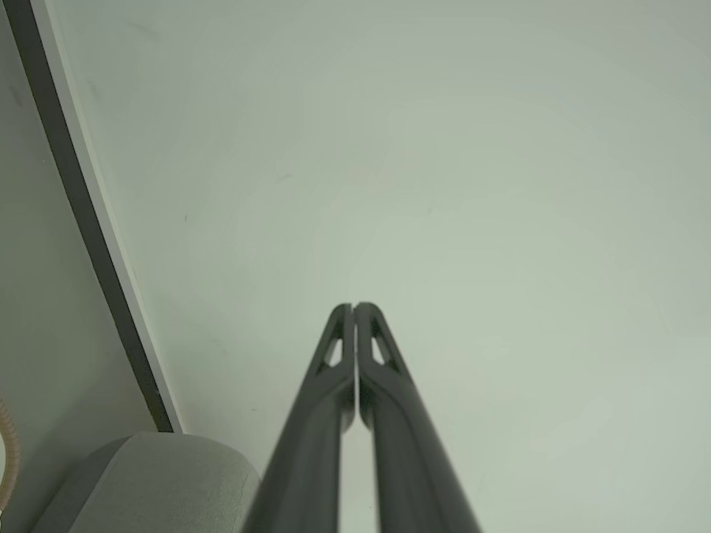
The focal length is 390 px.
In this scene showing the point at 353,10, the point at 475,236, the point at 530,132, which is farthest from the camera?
the point at 475,236

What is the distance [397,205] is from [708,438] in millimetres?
971

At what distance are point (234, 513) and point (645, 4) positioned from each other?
3.041 feet

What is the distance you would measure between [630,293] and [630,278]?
1.39 inches

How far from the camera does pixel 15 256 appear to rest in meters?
0.544

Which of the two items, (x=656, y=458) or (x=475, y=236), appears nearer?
(x=475, y=236)

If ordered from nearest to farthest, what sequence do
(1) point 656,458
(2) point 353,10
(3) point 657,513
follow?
(2) point 353,10
(1) point 656,458
(3) point 657,513

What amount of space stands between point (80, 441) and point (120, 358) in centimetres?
17.7

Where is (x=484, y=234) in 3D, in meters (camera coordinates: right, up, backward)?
(0.224, 0.055, -0.671)

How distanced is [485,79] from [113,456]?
2.771 feet

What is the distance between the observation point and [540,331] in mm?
765

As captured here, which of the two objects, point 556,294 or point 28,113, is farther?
point 556,294

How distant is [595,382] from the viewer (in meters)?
0.821

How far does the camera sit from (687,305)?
28.24 inches

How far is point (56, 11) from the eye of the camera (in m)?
0.521

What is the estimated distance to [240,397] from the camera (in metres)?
0.876

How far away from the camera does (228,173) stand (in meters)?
0.629

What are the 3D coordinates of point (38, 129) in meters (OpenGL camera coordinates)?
(-0.497, 0.216, -0.583)

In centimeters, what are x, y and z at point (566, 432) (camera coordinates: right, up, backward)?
(50.4, -39.7, -90.0)

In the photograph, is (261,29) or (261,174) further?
(261,174)

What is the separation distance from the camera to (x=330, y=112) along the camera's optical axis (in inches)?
22.95

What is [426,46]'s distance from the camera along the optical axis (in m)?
0.541

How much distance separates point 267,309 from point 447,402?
0.459 m
